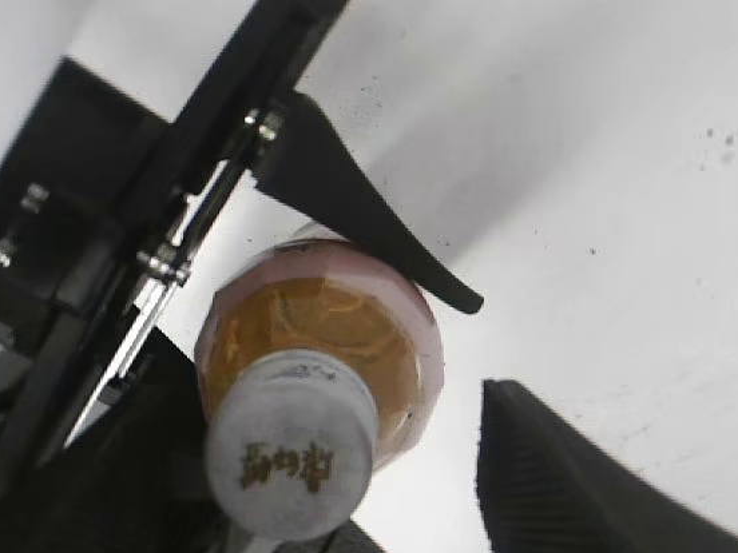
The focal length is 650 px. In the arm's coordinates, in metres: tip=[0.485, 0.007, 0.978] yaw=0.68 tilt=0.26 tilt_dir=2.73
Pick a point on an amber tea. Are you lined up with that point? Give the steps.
Amber tea: at (329, 322)
Where the gripper would land: (326, 433)
Error right in the picture ~ -0.002 m
Error up in the picture ~ 0.015 m
Picture right, in the arm's axes = (cos(yaw), sin(yaw)) = (cos(0.68), sin(0.68)) = (0.778, 0.629)
Picture up, in the arm's axes = (-sin(yaw), cos(yaw)) = (-0.629, 0.778)
Move = error right * picture right + error up * picture up = -0.002 * (0.778, 0.629) + 0.015 * (-0.629, 0.778) = (-0.011, 0.010) m
Target = tip + move = (0.485, 0.007) + (-0.011, 0.010) = (0.474, 0.017) m
Length of the move = sqrt((-0.011)**2 + 0.010**2) = 0.015 m
Lined up (within 0.02 m)? 0.015 < 0.02, so yes
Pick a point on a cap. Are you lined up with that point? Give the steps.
Cap: at (292, 461)
Where the gripper would land: (326, 433)
Error right in the picture ~ -0.005 m
Error up in the picture ~ 0.000 m
Picture right, in the arm's axes = (cos(yaw), sin(yaw)) = (cos(0.68), sin(0.68)) = (0.778, 0.629)
Picture up, in the arm's axes = (-sin(yaw), cos(yaw)) = (-0.629, 0.778)
Move = error right * picture right + error up * picture up = -0.005 * (0.778, 0.629) + 0.000 * (-0.629, 0.778) = (-0.004, -0.003) m
Target = tip + move = (0.485, 0.007) + (-0.004, -0.003) = (0.481, 0.004) m
Length of the move = sqrt((-0.004)**2 + (-0.003)**2) = 0.005 m
Lined up (within 0.02 m)? 0.005 < 0.02, so yes
